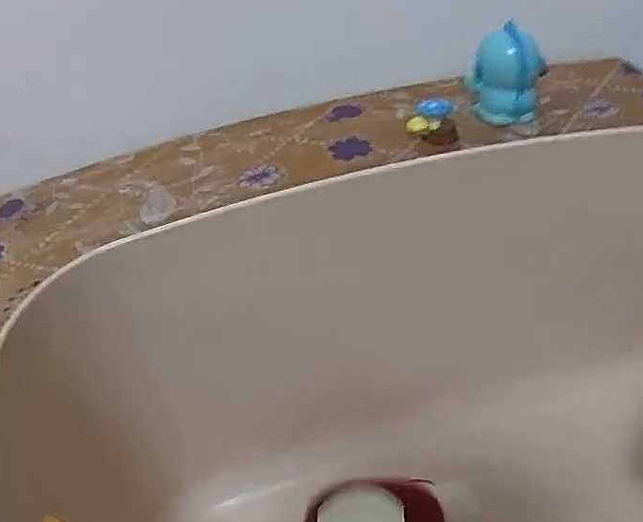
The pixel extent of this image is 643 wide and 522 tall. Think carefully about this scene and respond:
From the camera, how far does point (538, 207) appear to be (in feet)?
0.742

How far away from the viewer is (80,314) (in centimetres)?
19.6

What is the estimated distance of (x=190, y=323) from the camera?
0.217m

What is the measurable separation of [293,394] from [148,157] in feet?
0.992

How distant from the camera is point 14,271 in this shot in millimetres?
410

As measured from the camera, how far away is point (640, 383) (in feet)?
0.885

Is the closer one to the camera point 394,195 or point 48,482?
point 48,482

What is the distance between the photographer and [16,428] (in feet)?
0.540

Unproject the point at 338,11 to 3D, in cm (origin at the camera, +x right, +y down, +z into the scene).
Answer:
(1.0, -18.2, 49.3)

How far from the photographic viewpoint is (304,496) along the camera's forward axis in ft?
0.832

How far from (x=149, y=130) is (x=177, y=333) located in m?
0.321

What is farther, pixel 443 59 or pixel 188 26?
pixel 443 59

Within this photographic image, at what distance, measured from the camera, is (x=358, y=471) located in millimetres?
258

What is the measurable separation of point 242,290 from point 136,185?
27.5 cm

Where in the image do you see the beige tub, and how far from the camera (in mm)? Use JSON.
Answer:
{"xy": [281, 314], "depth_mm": 225}

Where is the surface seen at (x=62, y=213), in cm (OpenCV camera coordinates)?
(-17.3, -3.7, 45.5)

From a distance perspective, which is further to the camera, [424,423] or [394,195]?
[424,423]

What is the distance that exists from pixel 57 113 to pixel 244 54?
138 millimetres
